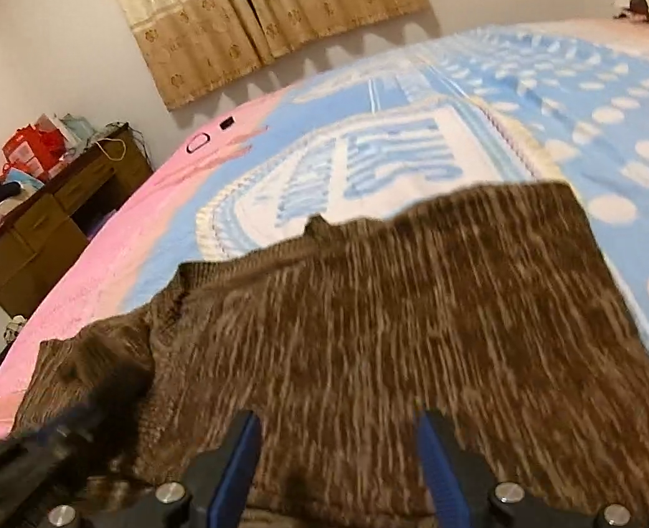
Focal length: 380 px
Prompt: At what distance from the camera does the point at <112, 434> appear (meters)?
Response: 0.162 meters

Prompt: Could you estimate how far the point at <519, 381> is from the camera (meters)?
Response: 0.114 meters

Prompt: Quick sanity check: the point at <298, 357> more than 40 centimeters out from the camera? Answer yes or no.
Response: no

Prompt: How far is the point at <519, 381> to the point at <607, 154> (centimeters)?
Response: 20.3 centimeters

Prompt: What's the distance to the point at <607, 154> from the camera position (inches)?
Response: 8.2 inches

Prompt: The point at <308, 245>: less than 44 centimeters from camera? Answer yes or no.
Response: yes

